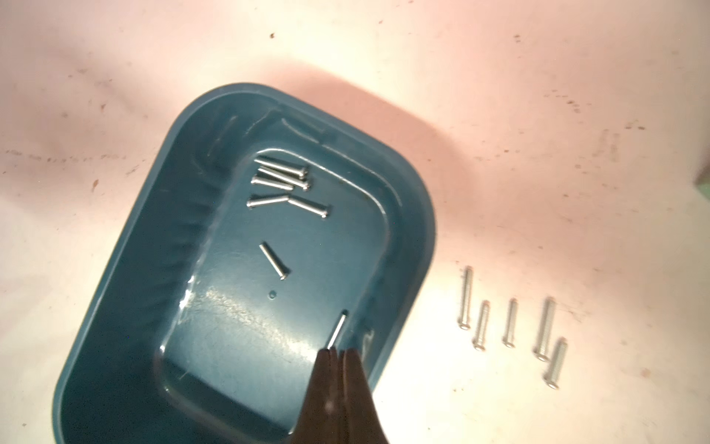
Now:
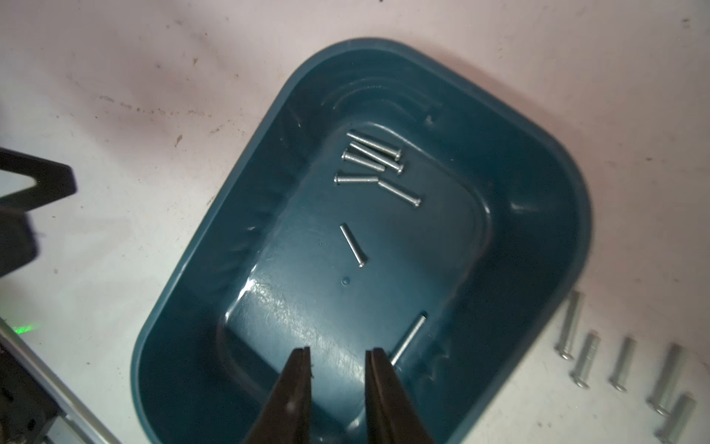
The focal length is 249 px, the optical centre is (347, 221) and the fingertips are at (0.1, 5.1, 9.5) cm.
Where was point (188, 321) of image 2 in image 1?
[118, 358]
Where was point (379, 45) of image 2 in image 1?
[247, 89]
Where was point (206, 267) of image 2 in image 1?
[129, 302]
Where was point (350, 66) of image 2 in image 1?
[230, 107]
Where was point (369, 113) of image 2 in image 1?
[272, 139]
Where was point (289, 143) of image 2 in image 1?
[193, 177]
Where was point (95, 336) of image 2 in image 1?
[28, 395]
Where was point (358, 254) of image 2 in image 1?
[279, 268]
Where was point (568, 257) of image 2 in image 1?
[422, 247]
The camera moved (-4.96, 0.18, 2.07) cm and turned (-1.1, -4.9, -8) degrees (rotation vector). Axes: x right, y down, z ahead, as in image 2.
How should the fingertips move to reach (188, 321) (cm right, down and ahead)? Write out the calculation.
Same point in image 1: (118, 358)
Lens distortion: small
With the camera's turn undone = (118, 358) rotated by (1.1, 4.9, 8) degrees = (142, 313)
Disparity in x = 142 − 188 = -46 px
Pixels from centre = 142 − 347 = -205 px
Depth = (focal length × move right − pixels from centre × move ahead) ÷ disparity = (249 × (-4.96) − (-205) × 2.07) ÷ (-46) = (-1235.04 − (-424.35)) ÷ (-46) = -810.69 ÷ (-46) = 17.6 cm
Right of the camera ≈ -11.2 cm
Down from the camera ≈ 6.6 cm
Offset = (right, down, depth) − fingertips = (-11.2, 6.6, 17.6) − (0.1, 5.1, 9.5) = (-11.3, 1.5, 8.1) cm
If I closed now, would that point be between the fingertips? no
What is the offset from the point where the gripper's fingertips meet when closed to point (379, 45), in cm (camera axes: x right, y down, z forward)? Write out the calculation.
Same point in image 1: (247, 89)
Lens distortion: small
With the camera's turn undone = (247, 89) rotated by (1.1, 4.9, 8) degrees = (289, 75)
Disparity in x = 289 − 379 = -90 px
Pixels from centre = 289 − 347 = -58 px
Depth = (focal length × move right − pixels from centre × move ahead) ÷ disparity = (249 × (-4.96) − (-58) × 2.07) ÷ (-90) = (-1235.04 − (-120.06)) ÷ (-90) = -1114.98 ÷ (-90) = 12.4 cm
Right of the camera ≈ 1.6 cm
Down from the camera ≈ -8.2 cm
Offset = (right, down, depth) − fingertips = (1.6, -8.2, 12.4) − (0.1, 5.1, 9.5) = (1.5, -13.3, 2.9) cm
If I closed now, would that point be between the fingertips? no
